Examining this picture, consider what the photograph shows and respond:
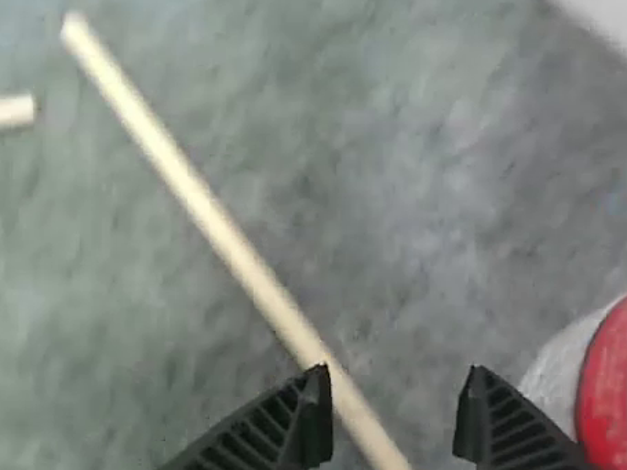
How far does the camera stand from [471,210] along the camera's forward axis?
0.166 meters

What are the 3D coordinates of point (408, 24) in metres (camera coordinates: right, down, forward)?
(0.030, -0.066, 0.196)

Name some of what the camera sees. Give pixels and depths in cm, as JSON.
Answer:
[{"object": "chopstick", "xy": [239, 265], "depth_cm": 14.5}]

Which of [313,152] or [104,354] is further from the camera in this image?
[313,152]

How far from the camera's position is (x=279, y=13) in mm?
192

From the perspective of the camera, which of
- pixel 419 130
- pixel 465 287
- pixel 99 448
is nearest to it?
pixel 99 448

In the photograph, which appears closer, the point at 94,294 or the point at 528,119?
the point at 94,294

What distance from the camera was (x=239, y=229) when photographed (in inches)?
6.14

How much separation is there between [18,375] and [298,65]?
108 millimetres

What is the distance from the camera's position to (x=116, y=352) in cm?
13.3

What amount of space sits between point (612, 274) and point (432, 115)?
0.067 metres

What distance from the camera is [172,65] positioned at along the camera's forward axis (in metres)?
0.179

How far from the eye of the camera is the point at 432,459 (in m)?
0.130

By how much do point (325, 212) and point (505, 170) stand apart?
5.4 cm

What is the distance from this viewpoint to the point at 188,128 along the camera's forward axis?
169mm

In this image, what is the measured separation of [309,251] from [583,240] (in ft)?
0.247

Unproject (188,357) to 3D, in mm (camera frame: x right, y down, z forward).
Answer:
(-26, 26, 134)

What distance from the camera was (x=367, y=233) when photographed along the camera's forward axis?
15.9 centimetres
